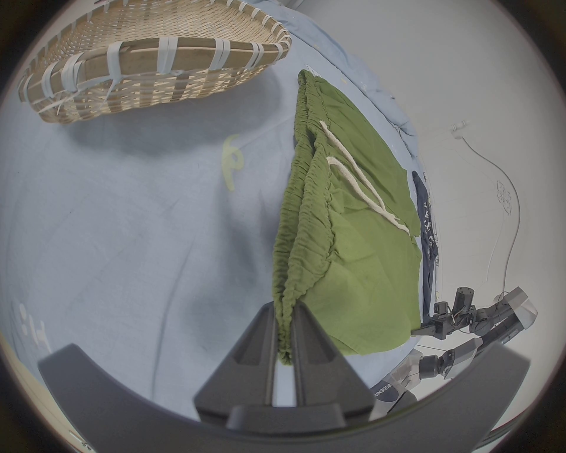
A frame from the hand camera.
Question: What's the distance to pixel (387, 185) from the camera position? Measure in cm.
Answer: approximately 22.1 cm

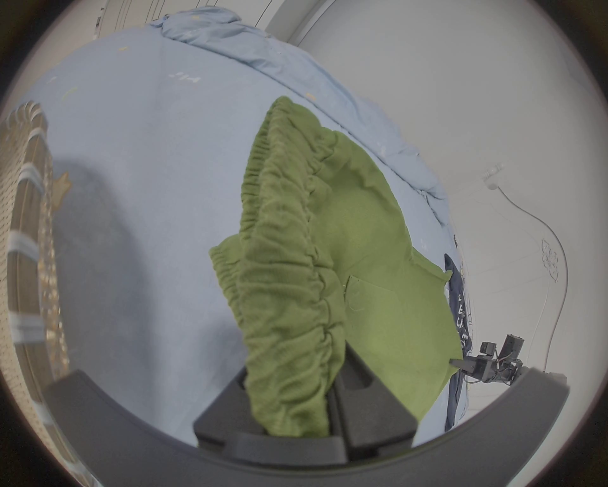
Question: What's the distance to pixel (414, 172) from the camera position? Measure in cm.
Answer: approximately 49.0 cm

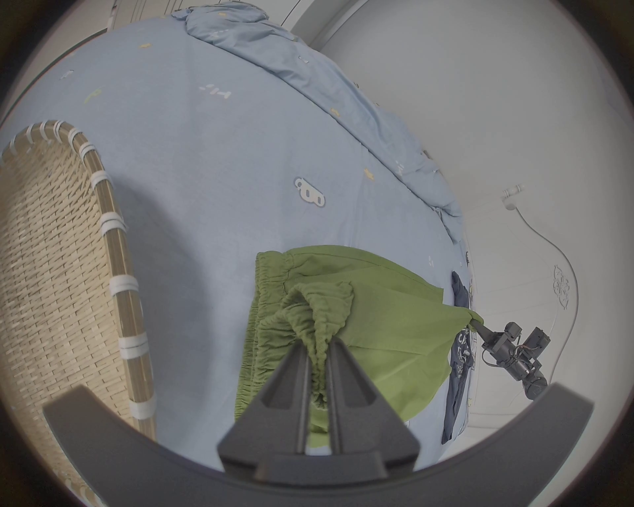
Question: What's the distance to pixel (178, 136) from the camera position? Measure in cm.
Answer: approximately 13.2 cm

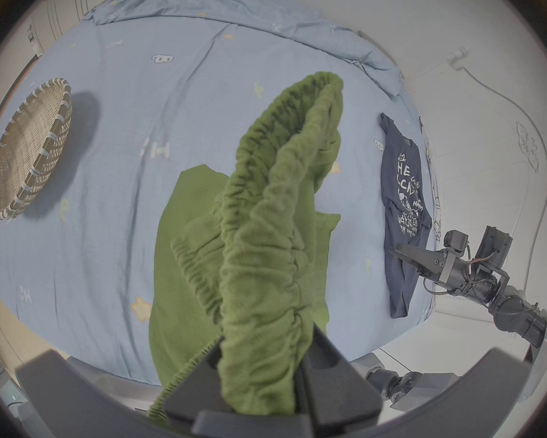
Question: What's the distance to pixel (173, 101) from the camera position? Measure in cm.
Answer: approximately 21.8 cm

